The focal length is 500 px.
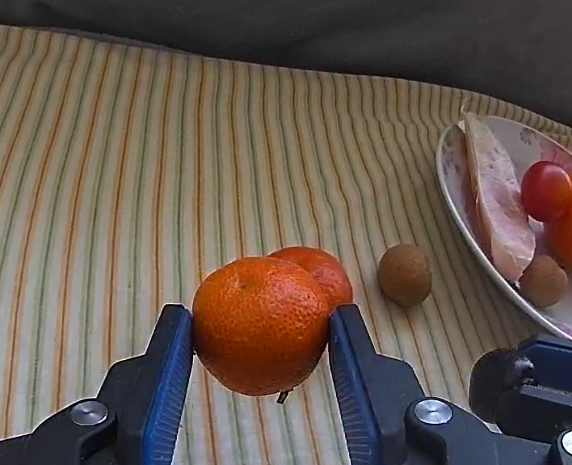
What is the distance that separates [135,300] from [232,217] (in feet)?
0.20

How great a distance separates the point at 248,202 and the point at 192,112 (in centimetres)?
6.5

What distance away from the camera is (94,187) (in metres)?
0.21

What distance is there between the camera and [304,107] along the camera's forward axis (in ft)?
0.94

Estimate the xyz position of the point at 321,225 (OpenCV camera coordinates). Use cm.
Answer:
(1.7, -0.3, 23.6)

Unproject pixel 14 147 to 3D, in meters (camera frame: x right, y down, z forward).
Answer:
(-0.127, -0.038, 0.205)

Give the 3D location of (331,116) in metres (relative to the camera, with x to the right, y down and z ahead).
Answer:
(0.028, -0.069, 0.293)

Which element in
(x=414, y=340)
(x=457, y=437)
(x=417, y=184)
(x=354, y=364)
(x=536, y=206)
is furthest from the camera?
(x=417, y=184)

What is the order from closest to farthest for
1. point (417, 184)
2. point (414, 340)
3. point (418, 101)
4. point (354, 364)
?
point (354, 364) < point (414, 340) < point (417, 184) < point (418, 101)

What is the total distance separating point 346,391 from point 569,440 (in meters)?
0.04

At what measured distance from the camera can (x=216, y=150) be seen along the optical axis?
24.7 centimetres

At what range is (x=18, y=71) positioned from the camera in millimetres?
228

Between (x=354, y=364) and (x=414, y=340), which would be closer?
(x=354, y=364)

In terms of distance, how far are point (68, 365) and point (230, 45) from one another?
8.59 inches

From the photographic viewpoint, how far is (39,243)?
0.18 m

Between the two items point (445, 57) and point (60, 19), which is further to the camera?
point (445, 57)

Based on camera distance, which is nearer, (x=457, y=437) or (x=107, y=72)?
(x=457, y=437)

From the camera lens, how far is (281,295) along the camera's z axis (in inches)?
4.66

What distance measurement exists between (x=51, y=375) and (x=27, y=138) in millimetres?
118

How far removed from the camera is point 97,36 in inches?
10.74

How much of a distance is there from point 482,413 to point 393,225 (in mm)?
129

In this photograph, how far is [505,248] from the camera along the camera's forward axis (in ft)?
0.69

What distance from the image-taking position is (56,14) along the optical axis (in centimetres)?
25.8
